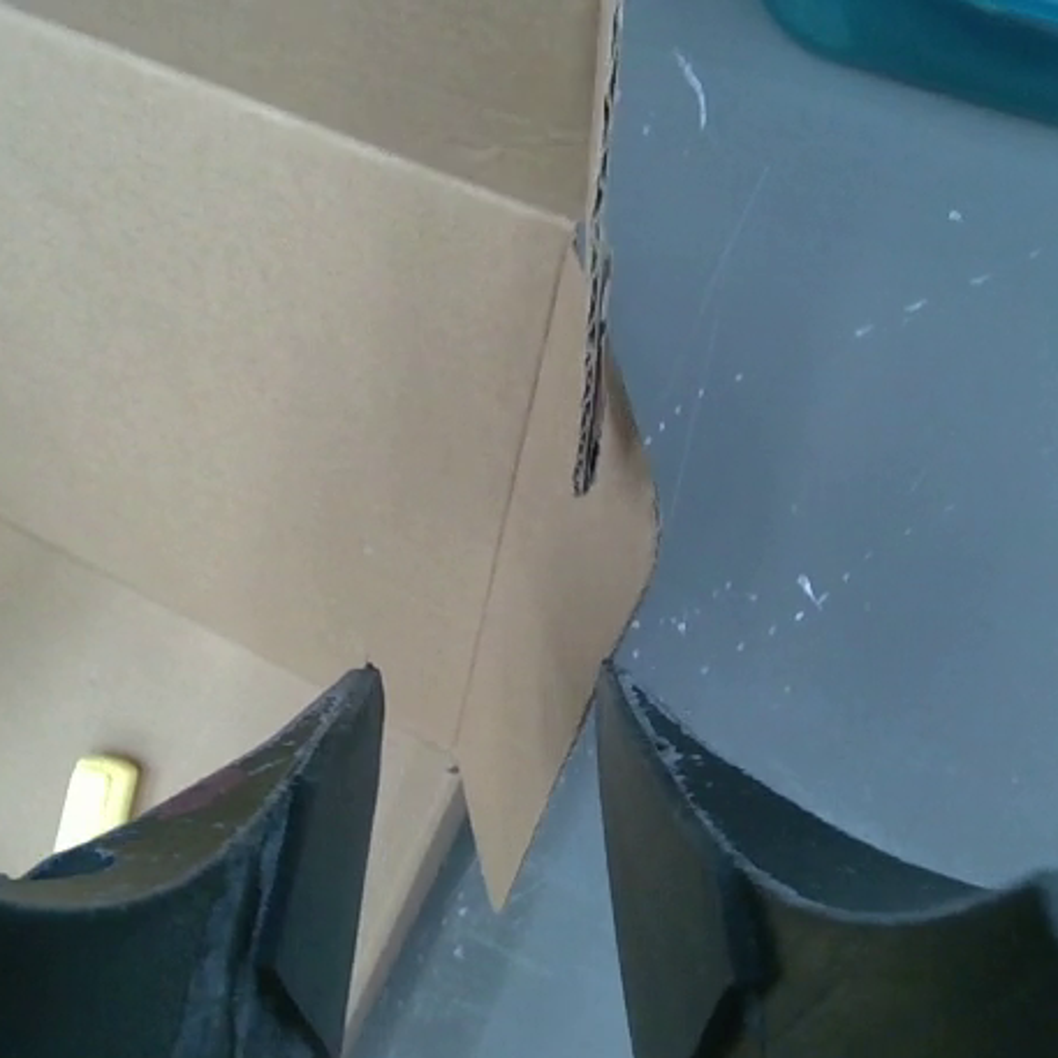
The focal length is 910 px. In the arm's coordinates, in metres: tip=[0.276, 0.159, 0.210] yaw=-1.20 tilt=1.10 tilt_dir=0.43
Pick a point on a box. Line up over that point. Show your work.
Box: pixel (200, 302)
Going straight down, the gripper lands at: (559, 734)
Gap right in the picture ≈ -0.069 m
Gap up in the picture ≈ 0.089 m
Picture right, in the arm's axes = (cos(yaw), sin(yaw)) = (cos(-1.20), sin(-1.20)) = (0.362, -0.932)
Picture up, in the arm's axes = (-sin(yaw), cos(yaw)) = (0.932, 0.362)
Move = gap right · picture right + gap up · picture up = -0.069 · (0.362, -0.932) + 0.089 · (0.932, 0.362) = (0.058, 0.097) m
Target = tip + move = (0.276, 0.159) + (0.058, 0.097) = (0.334, 0.256) m
Distance to move = √(0.058² + 0.097²) = 0.113 m
Lined up already (within 0.02 m)? 0.113 ≥ 0.02, so no
